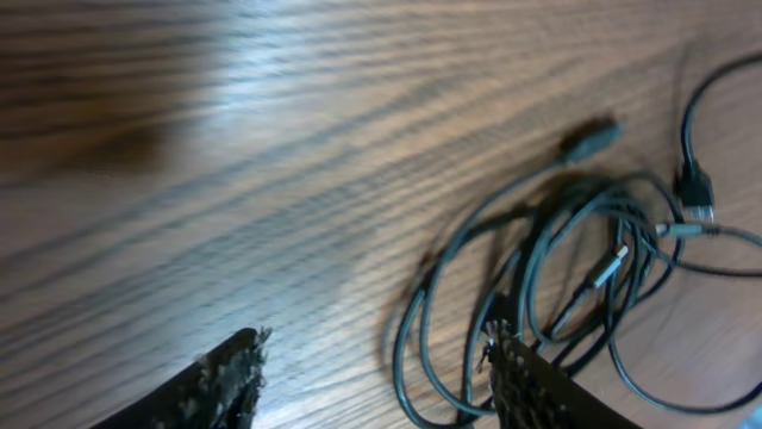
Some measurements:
Compute the lateral displacement of the plug at [694, 191] from the center of the fingertips. I need it in mm. Tell me briefly. Answer: Approximately 200 mm right.
What distance along the pointing axis separates the jaws from the plug at [694, 191], in mm? Tell me briefly. Answer: Approx. 156 mm.
